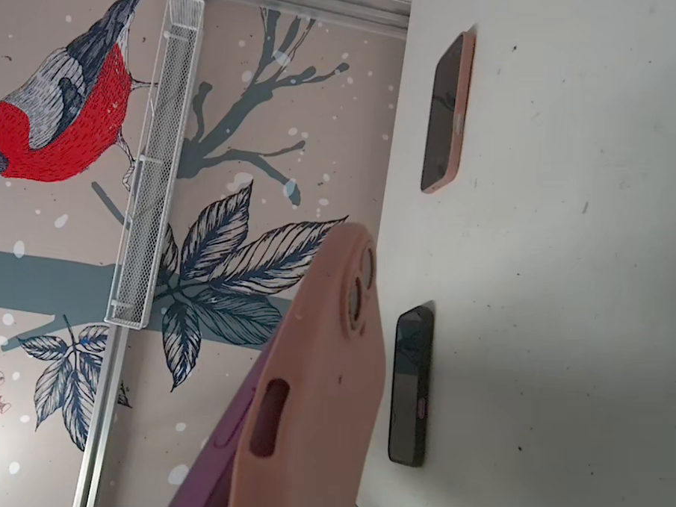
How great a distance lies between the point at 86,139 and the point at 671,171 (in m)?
0.748

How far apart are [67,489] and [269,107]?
64.4 centimetres

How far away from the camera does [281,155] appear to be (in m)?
0.831

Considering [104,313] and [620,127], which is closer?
[620,127]

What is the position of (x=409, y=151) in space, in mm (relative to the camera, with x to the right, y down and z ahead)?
(87, -125, 707)

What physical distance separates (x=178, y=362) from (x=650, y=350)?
63.0cm

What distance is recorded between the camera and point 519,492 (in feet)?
1.142

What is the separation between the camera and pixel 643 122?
0.319 metres

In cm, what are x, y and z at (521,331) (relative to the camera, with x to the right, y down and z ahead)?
(12.6, 5.4, 38.5)

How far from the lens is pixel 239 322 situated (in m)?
0.780

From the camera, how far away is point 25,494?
667 mm

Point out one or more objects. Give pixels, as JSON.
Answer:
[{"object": "pink phone case", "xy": [314, 409]}]

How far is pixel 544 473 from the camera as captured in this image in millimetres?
329

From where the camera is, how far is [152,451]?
28.39 inches

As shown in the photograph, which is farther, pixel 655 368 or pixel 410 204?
pixel 410 204

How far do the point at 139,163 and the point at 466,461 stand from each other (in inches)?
22.87

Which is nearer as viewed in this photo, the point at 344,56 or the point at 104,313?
the point at 104,313

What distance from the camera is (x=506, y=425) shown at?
377 millimetres
